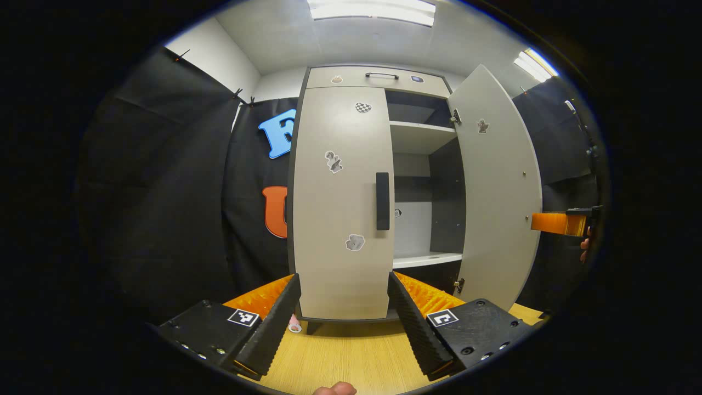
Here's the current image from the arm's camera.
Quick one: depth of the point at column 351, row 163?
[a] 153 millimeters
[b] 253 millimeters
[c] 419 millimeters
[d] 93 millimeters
c
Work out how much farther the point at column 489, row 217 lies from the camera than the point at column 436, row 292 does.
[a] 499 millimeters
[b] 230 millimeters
b
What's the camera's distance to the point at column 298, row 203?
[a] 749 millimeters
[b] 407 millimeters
b
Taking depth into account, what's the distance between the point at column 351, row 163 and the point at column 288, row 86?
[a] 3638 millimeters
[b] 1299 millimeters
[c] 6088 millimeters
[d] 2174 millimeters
b
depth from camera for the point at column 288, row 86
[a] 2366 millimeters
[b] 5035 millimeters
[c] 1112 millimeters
c
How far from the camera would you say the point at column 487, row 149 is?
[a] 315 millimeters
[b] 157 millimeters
a
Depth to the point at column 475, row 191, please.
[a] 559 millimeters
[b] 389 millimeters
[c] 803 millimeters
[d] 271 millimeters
b
